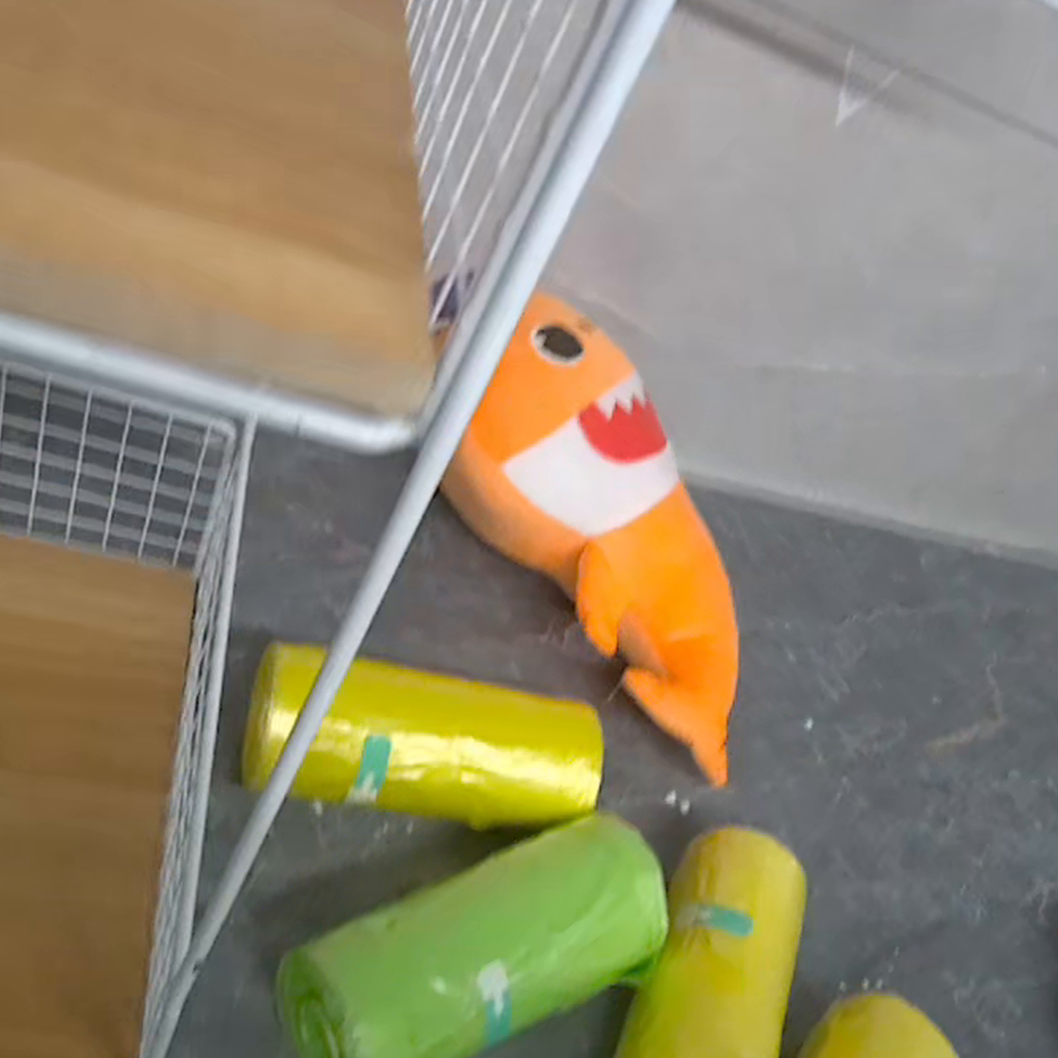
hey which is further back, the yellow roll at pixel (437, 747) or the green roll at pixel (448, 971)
The yellow roll is the more distant one.
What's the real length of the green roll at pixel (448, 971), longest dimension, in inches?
I make the green roll at pixel (448, 971) about 5.3 inches.
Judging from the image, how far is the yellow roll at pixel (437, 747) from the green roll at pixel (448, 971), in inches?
Straight line: 3.3 inches.
